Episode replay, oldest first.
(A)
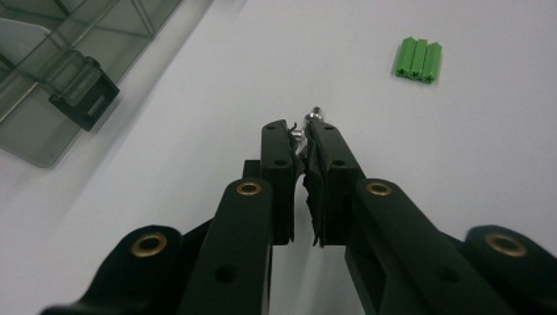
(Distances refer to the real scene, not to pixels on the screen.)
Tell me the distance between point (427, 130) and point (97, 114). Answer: 15.9 centimetres.
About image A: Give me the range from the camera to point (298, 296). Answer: 10.3 centimetres.
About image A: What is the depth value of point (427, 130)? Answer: 13.1 centimetres.
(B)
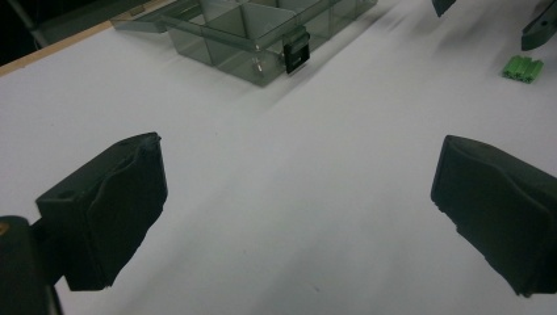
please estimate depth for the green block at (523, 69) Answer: 20.1 centimetres.
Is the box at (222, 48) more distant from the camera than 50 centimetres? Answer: No.
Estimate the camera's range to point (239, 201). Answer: 16.2 centimetres.
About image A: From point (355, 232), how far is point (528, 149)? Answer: 9.8 centimetres.
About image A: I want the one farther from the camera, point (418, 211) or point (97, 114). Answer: Point (97, 114).
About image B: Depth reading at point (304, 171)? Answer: 17.1 centimetres.
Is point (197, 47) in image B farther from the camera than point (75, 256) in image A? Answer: Yes.
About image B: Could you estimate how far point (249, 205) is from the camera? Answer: 15.9 centimetres.
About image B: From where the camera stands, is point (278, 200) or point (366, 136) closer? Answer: Point (278, 200).
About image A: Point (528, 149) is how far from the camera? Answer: 12.2 centimetres.
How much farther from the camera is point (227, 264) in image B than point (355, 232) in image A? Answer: 5.4 centimetres.
